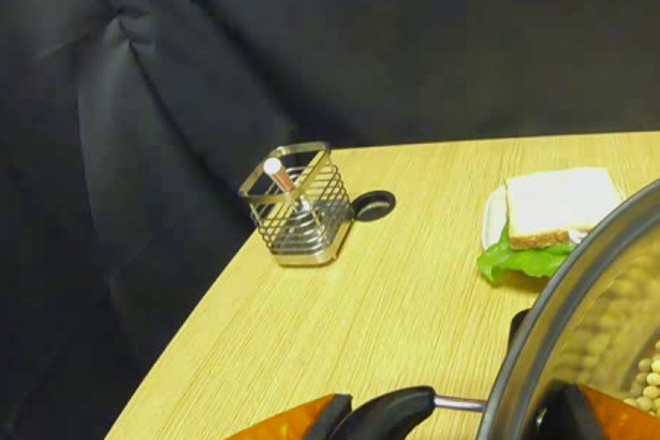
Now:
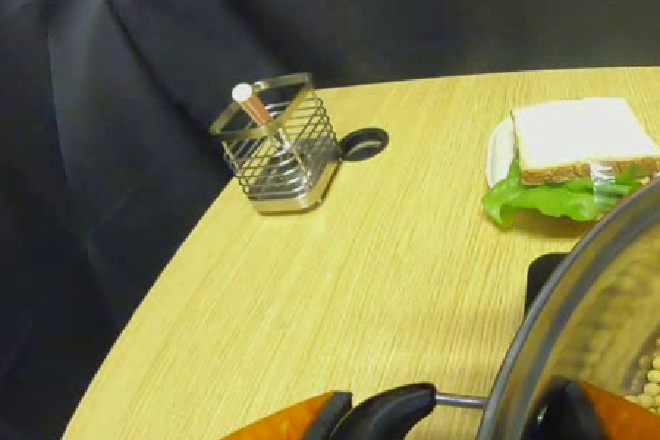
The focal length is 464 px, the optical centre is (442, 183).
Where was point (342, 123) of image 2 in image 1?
[354, 185]
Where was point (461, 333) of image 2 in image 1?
[458, 371]
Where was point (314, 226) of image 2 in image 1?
[330, 279]
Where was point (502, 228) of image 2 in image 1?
[493, 285]
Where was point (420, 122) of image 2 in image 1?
[424, 186]
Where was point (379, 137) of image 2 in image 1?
[387, 199]
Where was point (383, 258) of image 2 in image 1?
[391, 308]
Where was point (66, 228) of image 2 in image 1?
[91, 266]
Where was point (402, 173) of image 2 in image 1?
[408, 233]
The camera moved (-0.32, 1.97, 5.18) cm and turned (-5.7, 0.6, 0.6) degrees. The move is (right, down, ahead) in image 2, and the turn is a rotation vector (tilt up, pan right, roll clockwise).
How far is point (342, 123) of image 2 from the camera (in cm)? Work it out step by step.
Match in image 1: (354, 185)
Lens distortion: too large to triangulate
Estimated depth ≈ 51.6 cm
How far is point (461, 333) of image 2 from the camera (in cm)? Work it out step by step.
Match in image 1: (458, 371)
Lens distortion: too large to triangulate
Estimated depth ≈ 28.0 cm
